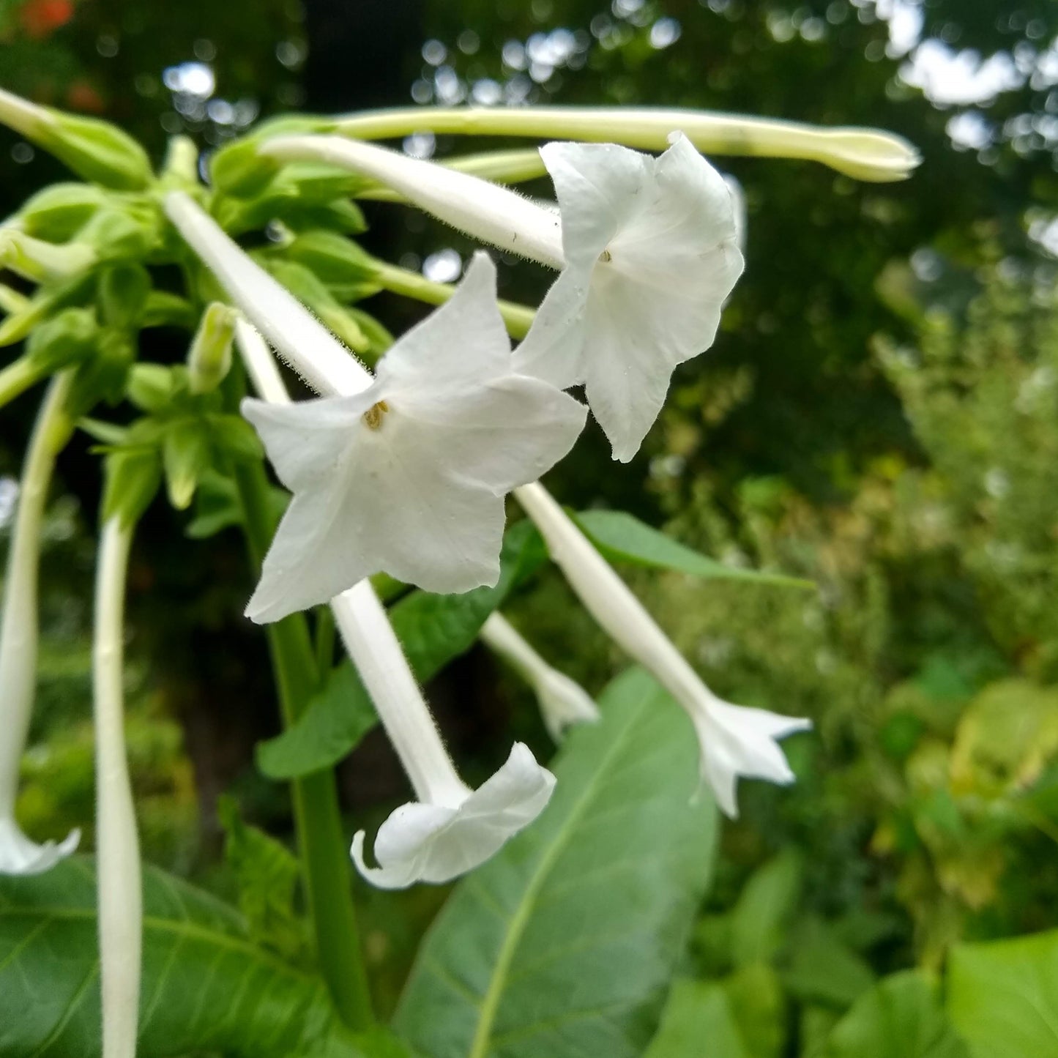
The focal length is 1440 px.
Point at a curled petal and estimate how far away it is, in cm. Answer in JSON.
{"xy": [457, 827], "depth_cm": 16.2}
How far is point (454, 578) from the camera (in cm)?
15.5
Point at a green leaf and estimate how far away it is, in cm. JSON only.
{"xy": [422, 649], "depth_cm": 20.4}
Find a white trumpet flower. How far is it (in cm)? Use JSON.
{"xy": [414, 735], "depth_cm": 17.8}
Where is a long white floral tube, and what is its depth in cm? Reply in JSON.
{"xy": [654, 132], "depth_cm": 19.8}
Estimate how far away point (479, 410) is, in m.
0.147
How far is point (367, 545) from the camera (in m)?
0.151
